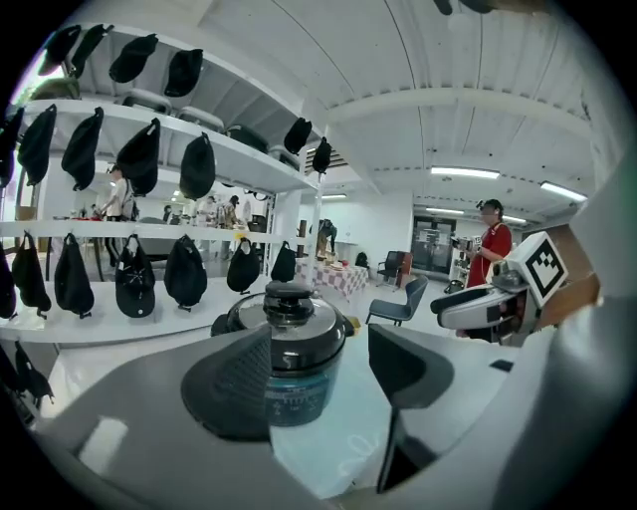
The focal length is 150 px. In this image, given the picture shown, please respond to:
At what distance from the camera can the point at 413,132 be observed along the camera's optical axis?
5.700 feet

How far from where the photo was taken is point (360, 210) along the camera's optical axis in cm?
449.3

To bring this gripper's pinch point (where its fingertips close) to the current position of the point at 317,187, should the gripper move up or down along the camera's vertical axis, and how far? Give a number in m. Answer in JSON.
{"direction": "up", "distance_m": 0.548}

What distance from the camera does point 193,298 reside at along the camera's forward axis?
18.41 inches

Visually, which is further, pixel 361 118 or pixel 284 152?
pixel 361 118

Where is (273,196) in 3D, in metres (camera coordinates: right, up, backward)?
(-0.480, 0.575, -1.435)

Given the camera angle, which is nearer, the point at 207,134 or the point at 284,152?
the point at 207,134

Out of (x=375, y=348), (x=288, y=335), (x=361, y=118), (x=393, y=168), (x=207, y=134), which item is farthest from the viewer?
(x=393, y=168)

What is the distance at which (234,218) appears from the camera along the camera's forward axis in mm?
3092

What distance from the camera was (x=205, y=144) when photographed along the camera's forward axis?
42.5 cm

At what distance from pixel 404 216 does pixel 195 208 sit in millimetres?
5834

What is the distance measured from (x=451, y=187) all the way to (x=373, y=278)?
3259 mm

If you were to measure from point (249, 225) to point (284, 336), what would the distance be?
2.807m

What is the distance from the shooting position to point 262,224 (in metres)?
2.643

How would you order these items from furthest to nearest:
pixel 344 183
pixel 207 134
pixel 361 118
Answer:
pixel 344 183, pixel 361 118, pixel 207 134

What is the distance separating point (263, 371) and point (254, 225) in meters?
2.847

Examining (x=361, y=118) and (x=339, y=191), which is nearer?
(x=361, y=118)

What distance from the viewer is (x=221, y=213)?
3036 millimetres

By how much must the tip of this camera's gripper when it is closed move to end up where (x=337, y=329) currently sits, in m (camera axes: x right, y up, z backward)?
(0.025, -0.093, -0.162)

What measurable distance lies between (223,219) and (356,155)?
3173mm

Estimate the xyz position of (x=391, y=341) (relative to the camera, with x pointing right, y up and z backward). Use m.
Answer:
(0.034, -0.042, -0.062)

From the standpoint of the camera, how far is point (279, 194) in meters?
1.418

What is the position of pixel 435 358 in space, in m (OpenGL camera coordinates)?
(0.043, -0.039, -0.041)

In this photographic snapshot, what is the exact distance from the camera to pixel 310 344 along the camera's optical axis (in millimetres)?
218

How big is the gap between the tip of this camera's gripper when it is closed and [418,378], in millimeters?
74

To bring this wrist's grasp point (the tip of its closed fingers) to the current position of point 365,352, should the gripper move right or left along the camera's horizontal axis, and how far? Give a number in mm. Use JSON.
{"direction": "right", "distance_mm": 159}

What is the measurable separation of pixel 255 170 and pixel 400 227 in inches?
161.06
